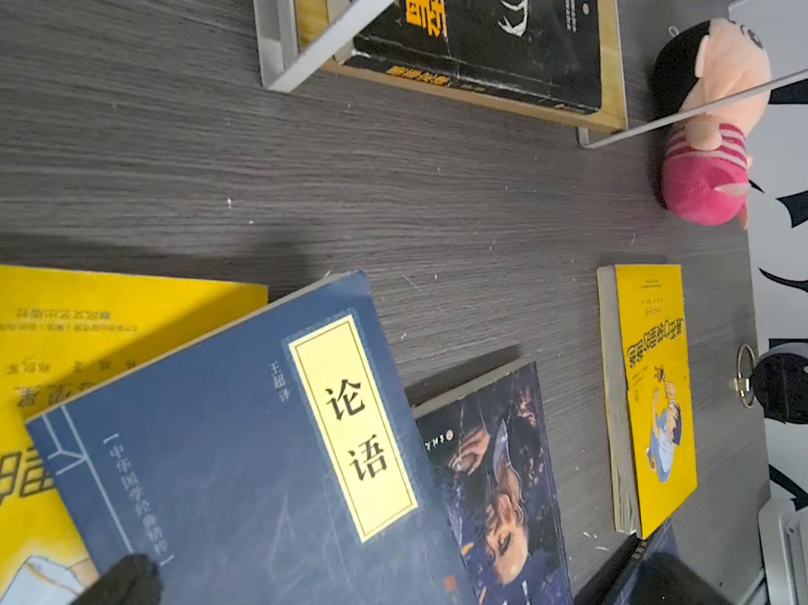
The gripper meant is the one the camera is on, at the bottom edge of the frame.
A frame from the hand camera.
gripper tip distance to the navy book located at (265, 492):
118 mm.
